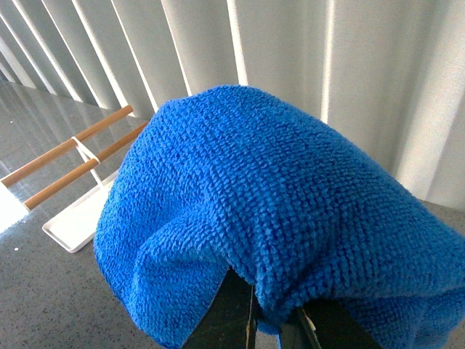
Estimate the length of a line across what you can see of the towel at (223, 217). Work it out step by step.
Physical size ≈ 11.9 cm
Edge pixels: (101, 217), (434, 217)
Size in the image = 434 − 101 = 333 px
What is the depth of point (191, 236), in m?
0.078
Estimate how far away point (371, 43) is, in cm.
39.2
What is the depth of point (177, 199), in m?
0.093
